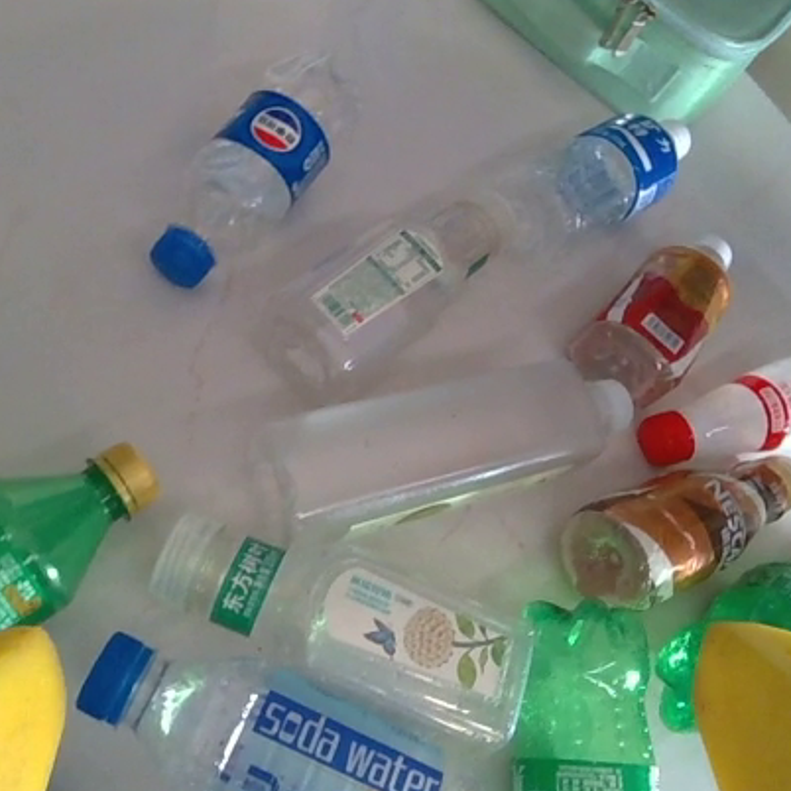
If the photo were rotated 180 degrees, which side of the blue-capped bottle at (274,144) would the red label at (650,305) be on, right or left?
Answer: Left
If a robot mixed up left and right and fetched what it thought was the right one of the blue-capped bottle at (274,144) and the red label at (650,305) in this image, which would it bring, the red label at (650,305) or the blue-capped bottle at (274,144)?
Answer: The blue-capped bottle
